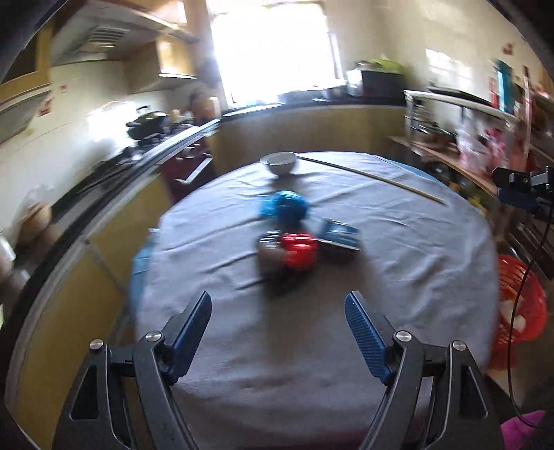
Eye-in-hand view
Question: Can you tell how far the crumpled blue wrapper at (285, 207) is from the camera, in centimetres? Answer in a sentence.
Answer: From the lens, the crumpled blue wrapper at (285, 207) is about 40.8 cm away.

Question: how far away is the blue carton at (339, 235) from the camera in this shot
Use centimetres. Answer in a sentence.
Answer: The depth of the blue carton at (339, 235) is 33.1 cm.

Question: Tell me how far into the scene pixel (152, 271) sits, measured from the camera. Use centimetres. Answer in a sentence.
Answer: The picture puts pixel (152, 271) at a depth of 39.2 cm.

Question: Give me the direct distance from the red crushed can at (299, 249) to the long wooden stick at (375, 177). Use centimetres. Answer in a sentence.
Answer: The straight-line distance between the red crushed can at (299, 249) and the long wooden stick at (375, 177) is 40.7 cm.

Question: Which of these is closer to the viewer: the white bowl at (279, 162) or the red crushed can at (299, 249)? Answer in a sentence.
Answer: The nearer to the camera, of the white bowl at (279, 162) and the red crushed can at (299, 249), is the red crushed can.

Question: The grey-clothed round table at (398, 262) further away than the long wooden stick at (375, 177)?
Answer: no

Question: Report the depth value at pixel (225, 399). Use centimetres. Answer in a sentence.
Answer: Pixel (225, 399) lies at roughly 19.3 cm from the camera.

